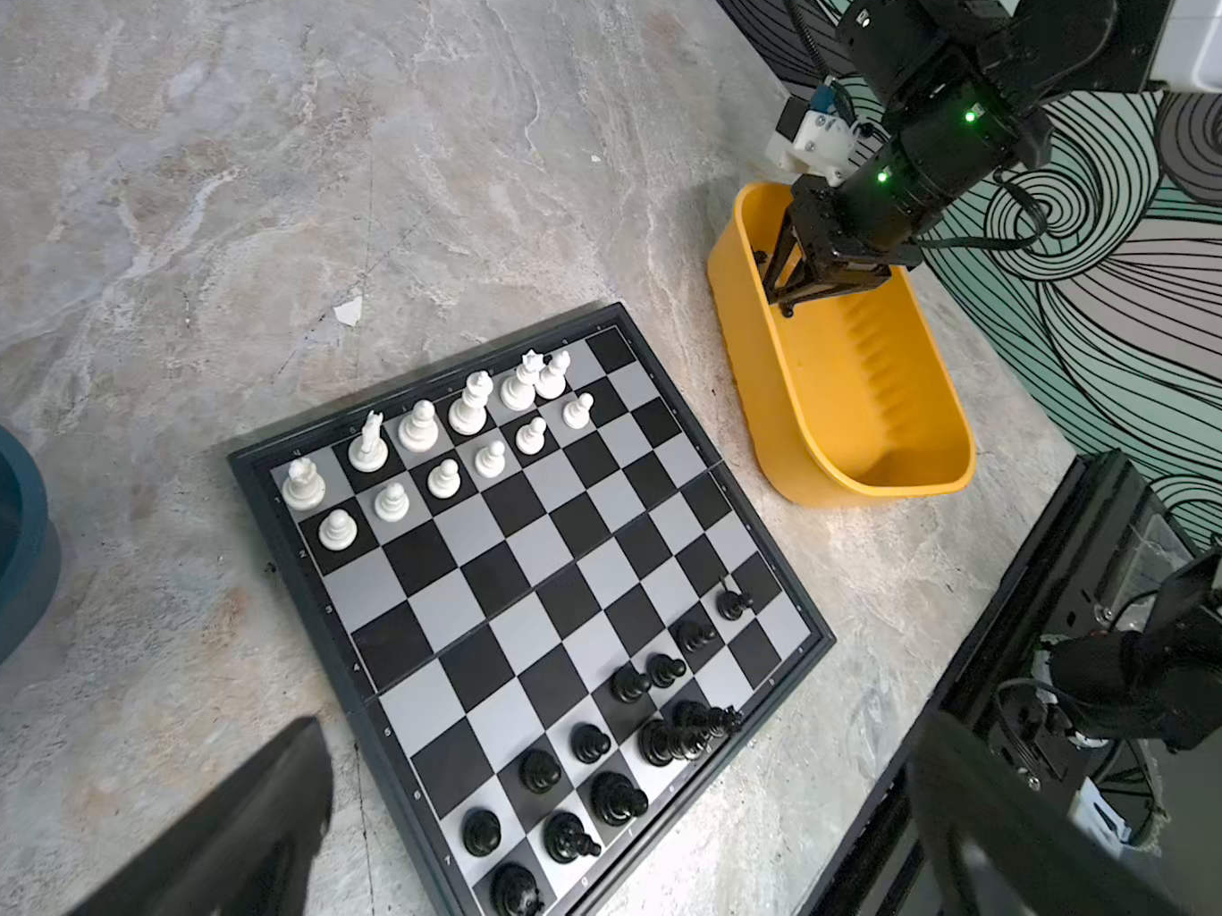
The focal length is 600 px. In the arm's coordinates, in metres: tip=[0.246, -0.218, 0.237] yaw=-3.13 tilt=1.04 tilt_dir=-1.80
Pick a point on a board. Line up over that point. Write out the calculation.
Board: pixel (480, 612)
Spot straight below the gripper: (427, 764)
Error right in the image ≈ 0.016 m
Error up in the image ≈ 0.061 m
Image right, in the arm's axes = (cos(yaw), sin(yaw)) = (cos(-3.13), sin(-3.13)) = (-1.000, -0.012)
Image up, in the arm's axes = (-sin(yaw), cos(yaw)) = (0.012, -1.000)
Move = error right * image right + error up * image up = 0.016 * (-1.000, -0.012) + 0.061 * (0.012, -1.000) = (-0.015, -0.061) m
Target = tip + move = (0.246, -0.218) + (-0.015, -0.061) = (0.231, -0.279) m
Length of the move = sqrt((-0.015)^2 + (-0.061)^2) = 0.063 m
Already lined up (within 0.02 m)? 0.063 >= 0.02, so no
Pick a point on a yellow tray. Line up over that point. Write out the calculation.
Yellow tray: pixel (861, 433)
Spot straight below the gripper: (427, 764)
Error right in the image ≈ 0.313 m
Error up in the image ≈ 0.218 m
Image right, in the arm's axes = (cos(yaw), sin(yaw)) = (cos(-3.13), sin(-3.13)) = (-1.000, -0.012)
Image up, in the arm's axes = (-sin(yaw), cos(yaw)) = (0.012, -1.000)
Move = error right * image right + error up * image up = 0.313 * (-1.000, -0.012) + 0.218 * (0.012, -1.000) = (-0.310, -0.222) m
Target = tip + move = (0.246, -0.218) + (-0.310, -0.222) = (-0.064, -0.440) m
Length of the move = sqrt((-0.310)^2 + (-0.222)^2) = 0.381 m
Already lined up (within 0.02 m)? 0.381 >= 0.02, so no
